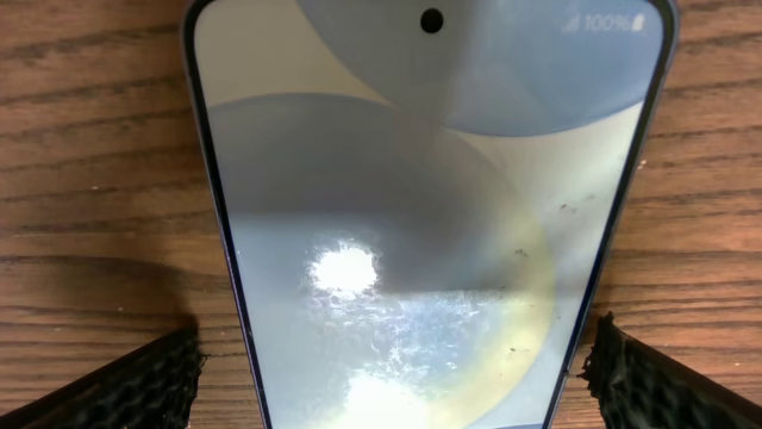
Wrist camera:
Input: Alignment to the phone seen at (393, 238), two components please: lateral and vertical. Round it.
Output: right 0 cm, then up 3 cm
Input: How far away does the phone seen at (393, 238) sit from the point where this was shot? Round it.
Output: 8 cm
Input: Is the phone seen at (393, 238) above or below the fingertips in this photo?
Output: above
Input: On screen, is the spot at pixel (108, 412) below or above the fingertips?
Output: below
